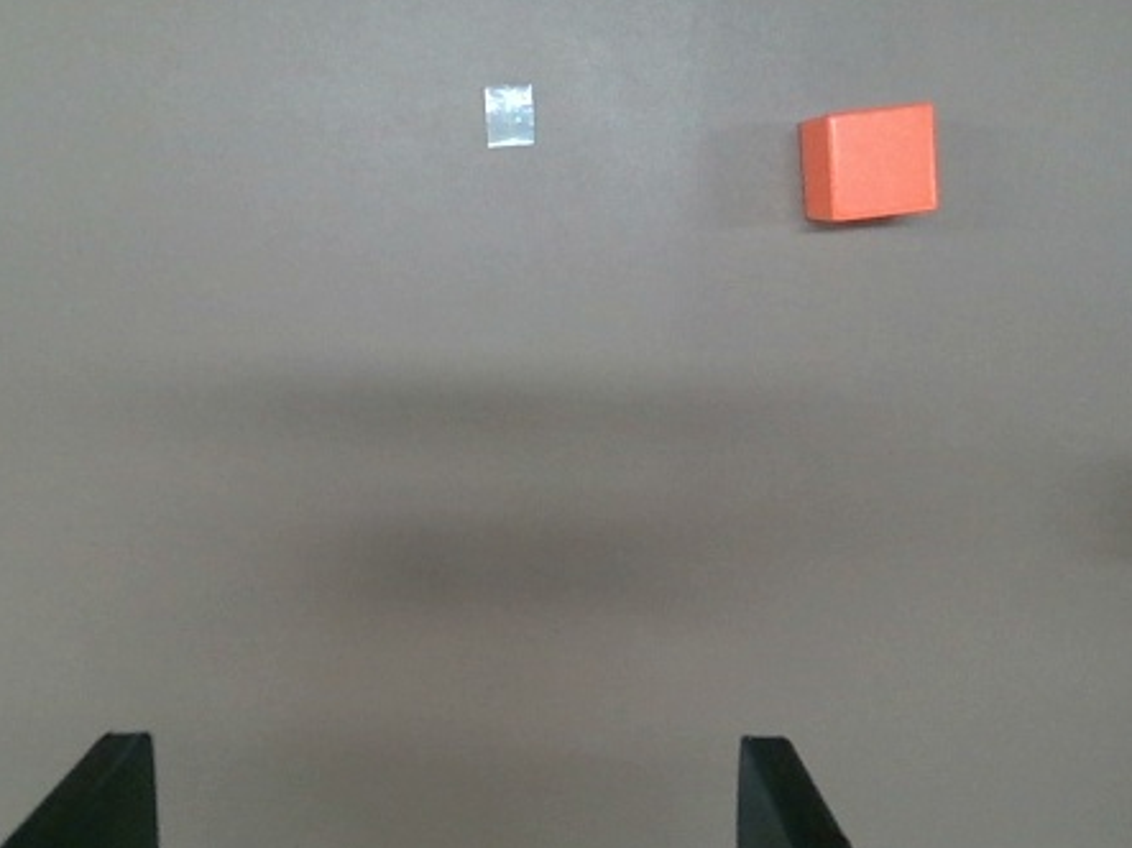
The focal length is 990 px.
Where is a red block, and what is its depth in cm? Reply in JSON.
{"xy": [870, 157], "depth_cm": 45.4}
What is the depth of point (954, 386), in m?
0.53
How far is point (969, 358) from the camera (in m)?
0.52
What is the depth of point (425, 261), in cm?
51.8
